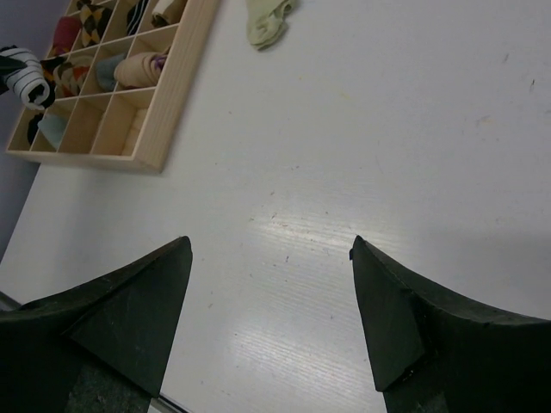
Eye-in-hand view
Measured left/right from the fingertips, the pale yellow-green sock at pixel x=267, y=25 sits two centimetres left.
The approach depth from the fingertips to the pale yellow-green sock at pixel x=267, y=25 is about thirty-nine centimetres.
